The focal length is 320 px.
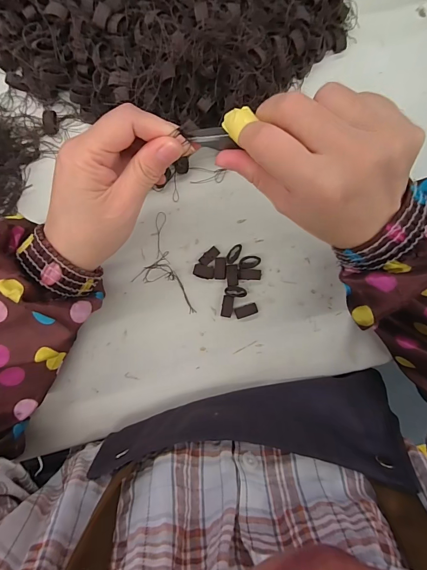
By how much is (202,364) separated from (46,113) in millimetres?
273

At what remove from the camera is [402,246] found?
0.201m

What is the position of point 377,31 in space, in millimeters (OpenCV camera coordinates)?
(151, -234, 293)

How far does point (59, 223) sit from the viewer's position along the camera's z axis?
0.202m

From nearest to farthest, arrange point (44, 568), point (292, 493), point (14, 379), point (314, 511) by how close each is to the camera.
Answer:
point (44, 568)
point (314, 511)
point (292, 493)
point (14, 379)

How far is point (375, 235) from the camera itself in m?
0.198

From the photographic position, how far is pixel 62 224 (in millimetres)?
202

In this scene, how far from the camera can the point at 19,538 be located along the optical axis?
0.203 meters

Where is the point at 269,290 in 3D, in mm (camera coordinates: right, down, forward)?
(53, 5, 303)

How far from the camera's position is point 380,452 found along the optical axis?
24.0cm

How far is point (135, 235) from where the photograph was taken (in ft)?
0.992

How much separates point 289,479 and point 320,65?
362mm

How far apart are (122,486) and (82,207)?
0.197 metres

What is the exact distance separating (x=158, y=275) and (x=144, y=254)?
0.024 m

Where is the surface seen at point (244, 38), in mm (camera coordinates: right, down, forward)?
(24, -191, 246)

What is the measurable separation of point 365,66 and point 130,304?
31.4 cm

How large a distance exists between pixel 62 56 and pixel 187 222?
0.564 ft

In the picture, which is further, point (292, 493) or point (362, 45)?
point (362, 45)

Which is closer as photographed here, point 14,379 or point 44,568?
point 44,568

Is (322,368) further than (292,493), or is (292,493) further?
(322,368)

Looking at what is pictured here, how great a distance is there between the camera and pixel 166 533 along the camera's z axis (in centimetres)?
19.0

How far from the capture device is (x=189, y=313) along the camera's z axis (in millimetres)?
303

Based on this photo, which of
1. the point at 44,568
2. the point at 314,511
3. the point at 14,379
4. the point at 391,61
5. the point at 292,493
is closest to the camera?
the point at 44,568
